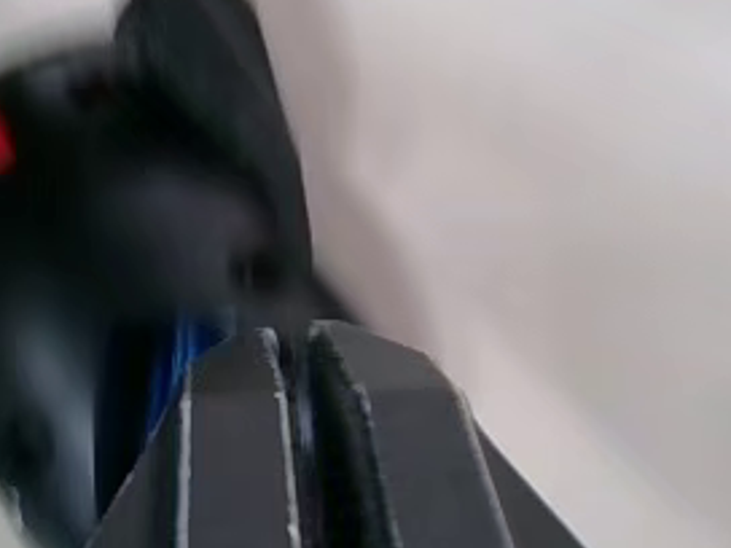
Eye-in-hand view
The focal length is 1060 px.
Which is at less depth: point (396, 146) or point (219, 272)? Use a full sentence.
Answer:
Depth-wise, of point (396, 146) and point (219, 272), the nearer is point (219, 272).
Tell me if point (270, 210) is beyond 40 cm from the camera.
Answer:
No
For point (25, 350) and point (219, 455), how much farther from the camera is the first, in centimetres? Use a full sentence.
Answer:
In this image, point (25, 350) is behind point (219, 455) by roughly 7.5 cm.
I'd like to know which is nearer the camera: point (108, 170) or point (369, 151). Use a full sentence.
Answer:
Weighing point (108, 170) against point (369, 151) for camera distance, the nearer is point (108, 170).
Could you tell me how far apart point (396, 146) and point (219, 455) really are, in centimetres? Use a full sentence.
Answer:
Between point (396, 146) and point (219, 455), the distance is 12.7 cm.
